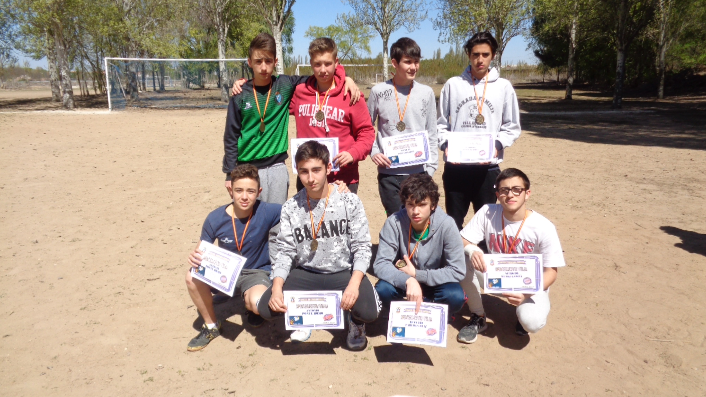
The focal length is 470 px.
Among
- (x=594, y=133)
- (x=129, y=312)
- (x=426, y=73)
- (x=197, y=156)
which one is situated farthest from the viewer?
(x=426, y=73)

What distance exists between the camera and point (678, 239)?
17.4 feet

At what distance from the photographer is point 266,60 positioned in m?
3.69

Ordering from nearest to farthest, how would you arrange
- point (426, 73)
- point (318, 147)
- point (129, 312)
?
point (318, 147)
point (129, 312)
point (426, 73)

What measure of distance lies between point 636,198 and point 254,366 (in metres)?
6.27

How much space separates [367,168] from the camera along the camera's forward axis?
9641mm

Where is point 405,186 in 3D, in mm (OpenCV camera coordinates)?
(371, -82, 3322)

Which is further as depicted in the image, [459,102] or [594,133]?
[594,133]

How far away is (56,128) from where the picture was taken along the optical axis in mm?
14602

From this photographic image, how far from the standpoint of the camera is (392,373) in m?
3.17

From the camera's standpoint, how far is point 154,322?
383 centimetres

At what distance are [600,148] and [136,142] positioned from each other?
11617mm

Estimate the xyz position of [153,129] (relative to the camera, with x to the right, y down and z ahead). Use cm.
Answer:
(-628, -215, 1465)

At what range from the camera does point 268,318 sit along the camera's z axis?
11.0ft

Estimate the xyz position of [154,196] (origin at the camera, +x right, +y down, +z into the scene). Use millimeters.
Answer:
(-3163, -38, 7438)

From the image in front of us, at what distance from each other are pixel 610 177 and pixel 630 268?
13.9 feet

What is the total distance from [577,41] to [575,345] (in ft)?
99.3

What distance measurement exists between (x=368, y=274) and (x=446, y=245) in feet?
4.78

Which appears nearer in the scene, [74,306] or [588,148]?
[74,306]

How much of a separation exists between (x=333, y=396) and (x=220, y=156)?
8.67 m

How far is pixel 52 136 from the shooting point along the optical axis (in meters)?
13.0

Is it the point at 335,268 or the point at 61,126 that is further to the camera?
the point at 61,126

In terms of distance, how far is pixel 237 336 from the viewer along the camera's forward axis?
3.66m
